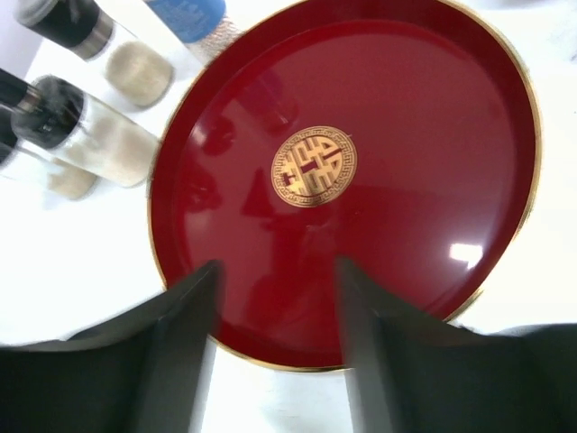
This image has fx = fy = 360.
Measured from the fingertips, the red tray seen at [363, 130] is 16.5 cm away.
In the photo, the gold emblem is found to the right of the gripper.
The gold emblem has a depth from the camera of 28.3 cm.
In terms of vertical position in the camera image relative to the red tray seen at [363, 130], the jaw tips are further down.
